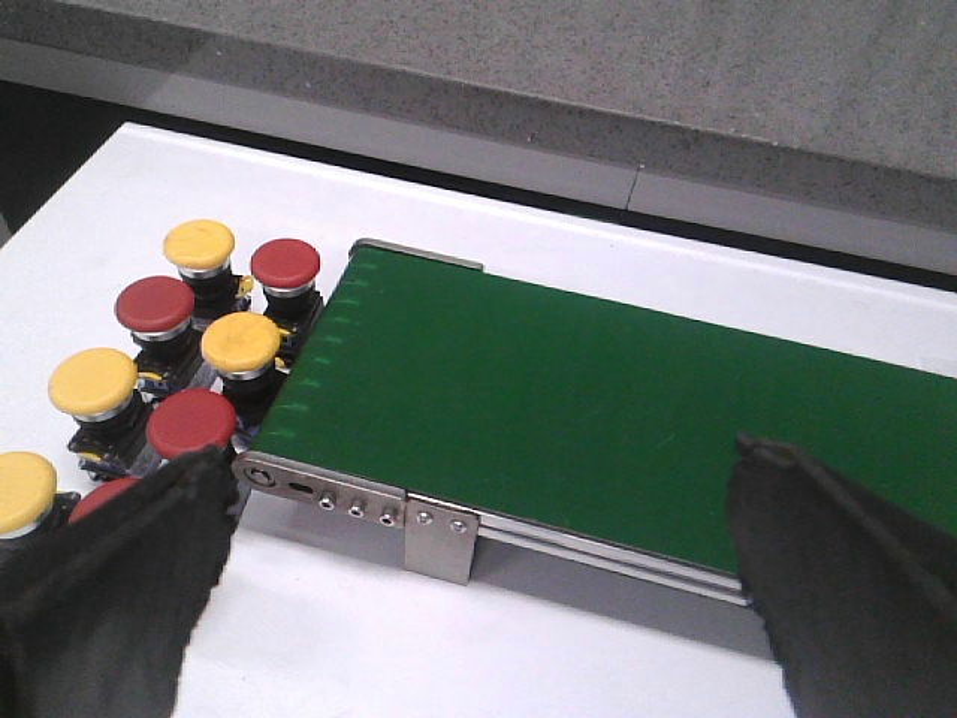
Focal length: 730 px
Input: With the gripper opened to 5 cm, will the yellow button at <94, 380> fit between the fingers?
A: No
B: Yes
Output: B
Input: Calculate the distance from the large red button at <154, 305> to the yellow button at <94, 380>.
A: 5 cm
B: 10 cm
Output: A
